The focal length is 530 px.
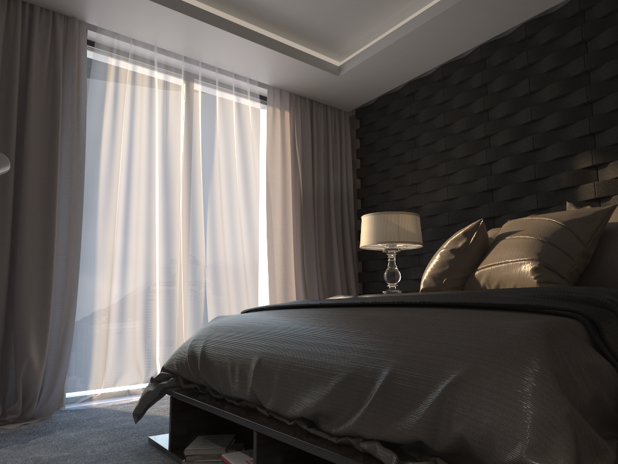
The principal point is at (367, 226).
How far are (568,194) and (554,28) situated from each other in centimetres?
109

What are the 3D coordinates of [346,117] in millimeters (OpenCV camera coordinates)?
(-211, -1089, 5299)

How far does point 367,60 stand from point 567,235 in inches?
97.9

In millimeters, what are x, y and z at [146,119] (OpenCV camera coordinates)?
(-1584, -771, 3816)

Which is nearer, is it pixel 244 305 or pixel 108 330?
pixel 108 330

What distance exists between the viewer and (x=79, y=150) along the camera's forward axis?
3415 millimetres

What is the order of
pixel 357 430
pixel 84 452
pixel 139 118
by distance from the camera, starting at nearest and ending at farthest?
1. pixel 357 430
2. pixel 84 452
3. pixel 139 118

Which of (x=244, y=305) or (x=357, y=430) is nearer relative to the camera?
(x=357, y=430)

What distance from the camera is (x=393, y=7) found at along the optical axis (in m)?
3.77

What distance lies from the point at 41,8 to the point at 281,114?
6.28 ft

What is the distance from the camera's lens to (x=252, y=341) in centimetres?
180

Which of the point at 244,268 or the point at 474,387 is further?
the point at 244,268

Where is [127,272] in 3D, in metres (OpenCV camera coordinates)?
(-1.62, 0.31, 3.59)

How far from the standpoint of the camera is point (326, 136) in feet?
16.8

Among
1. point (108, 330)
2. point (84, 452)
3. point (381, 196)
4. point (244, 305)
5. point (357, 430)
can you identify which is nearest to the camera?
point (357, 430)

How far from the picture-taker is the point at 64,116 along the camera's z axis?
3387 millimetres

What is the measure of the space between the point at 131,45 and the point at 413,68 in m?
2.14

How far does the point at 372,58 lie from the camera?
13.6ft

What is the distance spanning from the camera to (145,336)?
363 centimetres

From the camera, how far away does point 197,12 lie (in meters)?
3.55

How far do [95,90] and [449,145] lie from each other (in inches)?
100

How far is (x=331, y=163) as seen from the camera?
5.00 metres

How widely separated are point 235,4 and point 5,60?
4.80 feet
